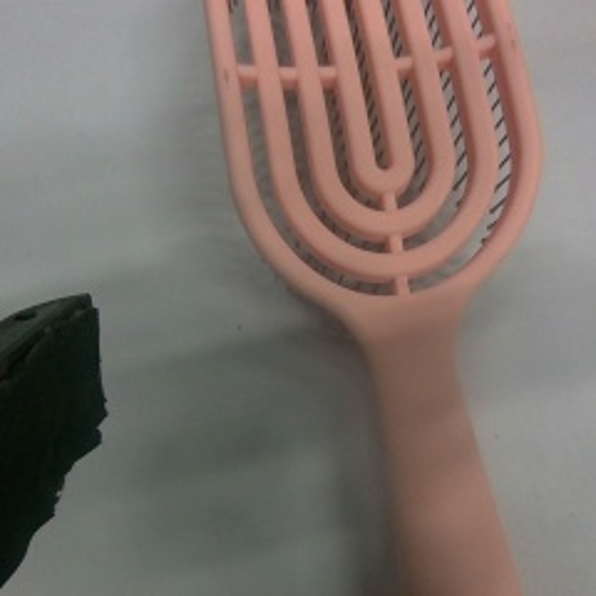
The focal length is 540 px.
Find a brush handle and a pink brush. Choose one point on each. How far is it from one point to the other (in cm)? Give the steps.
Brush handle: pixel (455, 557), depth: about 11.0 cm
Pink brush: pixel (378, 100), depth: about 12.6 cm
Difference in the image plane: about 10.1 cm
Depth difference = 12.6 - 11.0 = 1.6 cm
Total distance = sqrt(difference in the image plane^2 + depth difference^2) = sqrt(10.1^2 + 1.6^2) = 10.2 cm
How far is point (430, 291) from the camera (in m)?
0.124
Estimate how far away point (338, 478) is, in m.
0.140
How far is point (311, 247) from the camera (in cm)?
12.1
